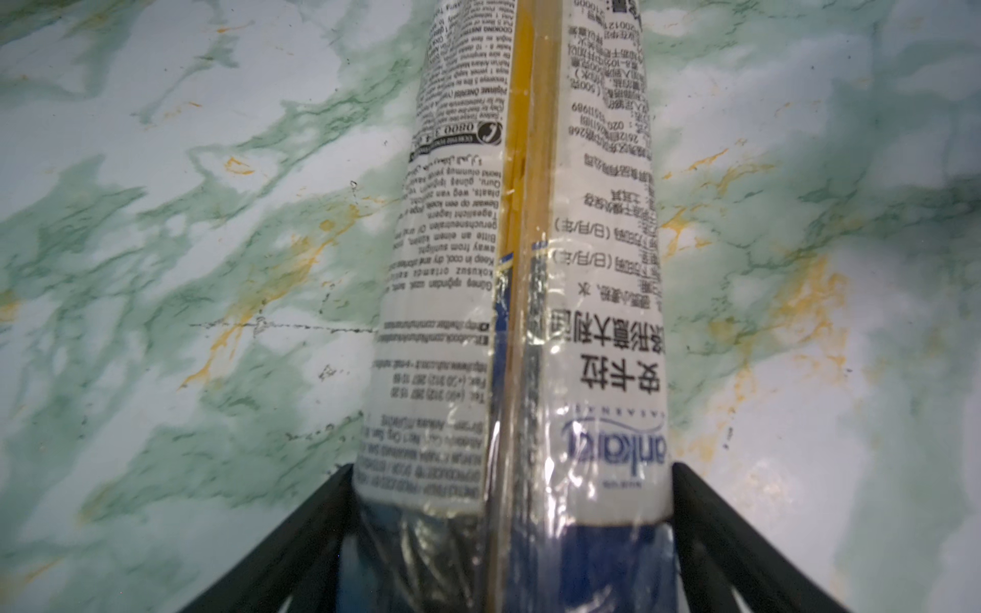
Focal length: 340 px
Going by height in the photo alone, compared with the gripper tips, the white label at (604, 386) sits higher.
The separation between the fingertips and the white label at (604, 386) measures 4 centimeters.
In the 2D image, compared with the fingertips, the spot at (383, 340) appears higher.
